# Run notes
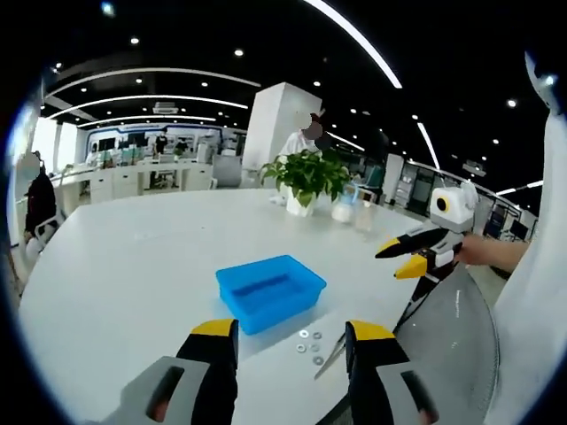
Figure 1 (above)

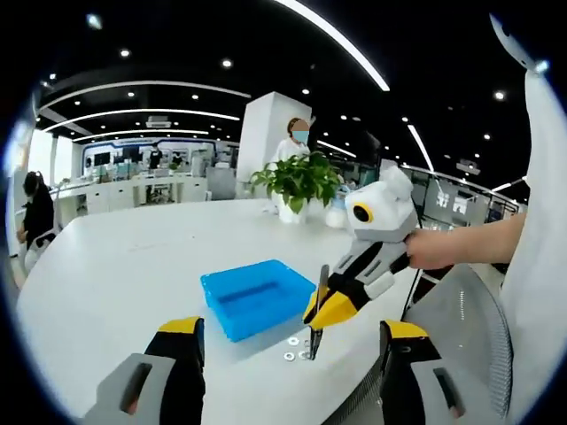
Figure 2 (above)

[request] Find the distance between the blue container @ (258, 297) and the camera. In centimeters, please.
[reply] 33.7 centimetres
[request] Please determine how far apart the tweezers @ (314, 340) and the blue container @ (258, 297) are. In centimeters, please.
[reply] 18.0 centimetres
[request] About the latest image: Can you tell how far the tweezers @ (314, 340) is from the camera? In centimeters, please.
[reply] 18.1 centimetres
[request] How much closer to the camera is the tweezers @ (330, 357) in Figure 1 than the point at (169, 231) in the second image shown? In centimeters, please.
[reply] 32.9 centimetres
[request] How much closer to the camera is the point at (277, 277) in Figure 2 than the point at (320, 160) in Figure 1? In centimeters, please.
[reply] 37.4 centimetres
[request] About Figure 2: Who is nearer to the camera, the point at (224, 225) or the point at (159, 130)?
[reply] The point at (224, 225)
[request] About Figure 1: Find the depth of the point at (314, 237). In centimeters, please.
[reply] 65.8 centimetres
